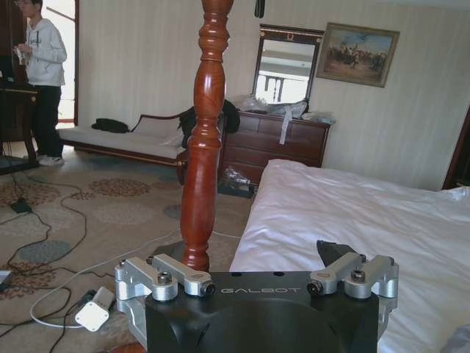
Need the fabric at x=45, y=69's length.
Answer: Roughly 63 centimeters
